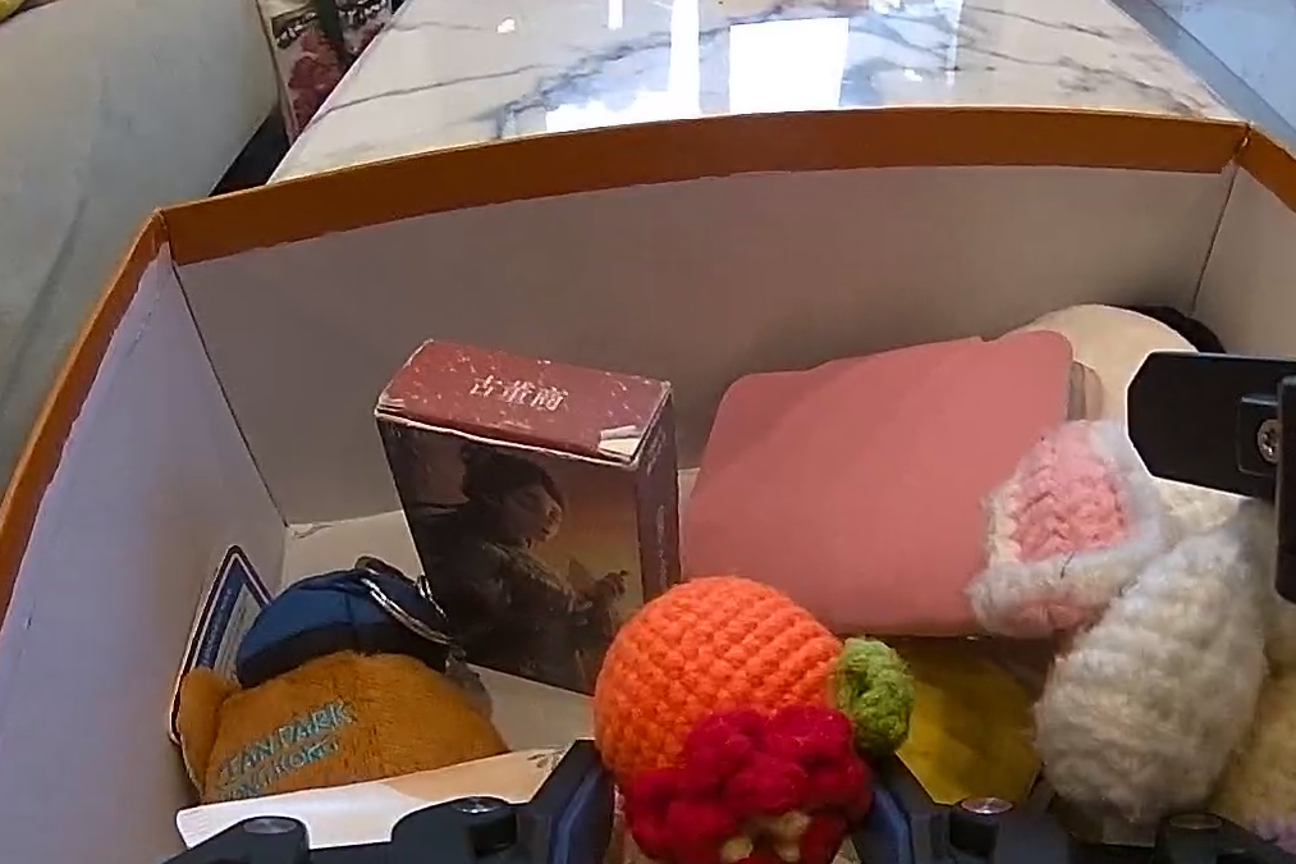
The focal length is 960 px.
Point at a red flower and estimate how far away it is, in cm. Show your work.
Location: (743, 795)
Edges: (638, 844), (860, 759)
Apparent size = √((860 - 638)² + (844 - 759)²) = 238 px
Physical size ≈ 3.0 cm
Depth = focal length × physical size / apparent size = 960 × 3.0 / 238 = 12.1 cm
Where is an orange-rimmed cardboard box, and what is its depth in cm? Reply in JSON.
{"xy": [706, 150], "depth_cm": 20.2}
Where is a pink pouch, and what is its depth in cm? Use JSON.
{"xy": [860, 493], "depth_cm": 21.0}
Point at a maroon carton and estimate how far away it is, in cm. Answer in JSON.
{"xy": [540, 506], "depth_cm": 17.8}
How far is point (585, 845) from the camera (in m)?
0.112
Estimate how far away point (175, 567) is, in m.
0.183
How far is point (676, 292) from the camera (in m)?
0.228
